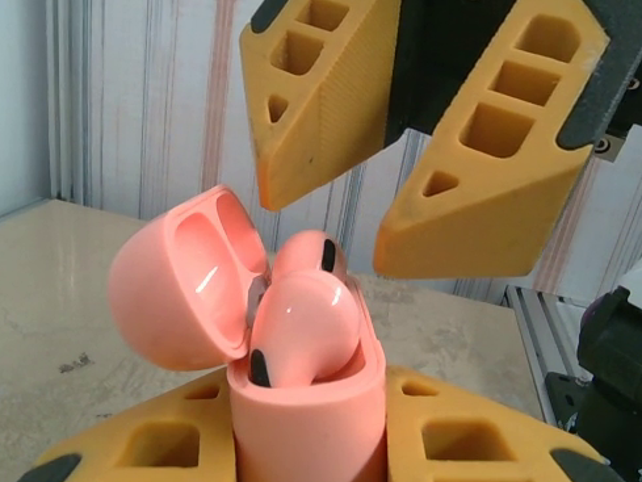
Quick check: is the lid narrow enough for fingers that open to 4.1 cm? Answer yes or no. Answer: yes
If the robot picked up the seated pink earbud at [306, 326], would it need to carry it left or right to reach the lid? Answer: left
